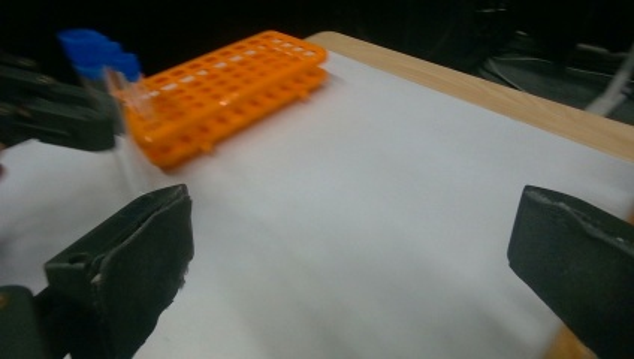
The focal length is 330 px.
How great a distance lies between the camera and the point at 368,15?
1.44 meters

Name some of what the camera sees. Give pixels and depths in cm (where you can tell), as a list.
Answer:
- held tube (123, 90)
- orange rack (225, 83): 37.0 cm

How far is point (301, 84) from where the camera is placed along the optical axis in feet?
1.31

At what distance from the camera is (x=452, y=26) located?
135.0cm

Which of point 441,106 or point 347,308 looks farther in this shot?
point 441,106

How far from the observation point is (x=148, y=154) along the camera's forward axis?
0.32 metres

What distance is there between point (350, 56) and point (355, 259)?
1.294 feet

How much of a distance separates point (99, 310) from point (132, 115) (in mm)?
322

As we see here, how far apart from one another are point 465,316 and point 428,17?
1.43m

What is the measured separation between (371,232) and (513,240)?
0.18m

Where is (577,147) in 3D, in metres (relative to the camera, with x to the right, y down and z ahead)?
(0.249, -0.030, 0.307)

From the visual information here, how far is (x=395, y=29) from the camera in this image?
1428mm

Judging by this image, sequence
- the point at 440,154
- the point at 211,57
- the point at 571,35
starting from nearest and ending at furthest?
the point at 440,154 < the point at 211,57 < the point at 571,35

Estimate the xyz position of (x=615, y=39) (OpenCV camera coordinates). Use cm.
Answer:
(143.2, -66.7, 155.2)

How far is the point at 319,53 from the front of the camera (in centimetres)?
39.8

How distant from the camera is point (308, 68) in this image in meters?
0.39

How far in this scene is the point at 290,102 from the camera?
0.41 m

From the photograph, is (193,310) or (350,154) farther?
(350,154)
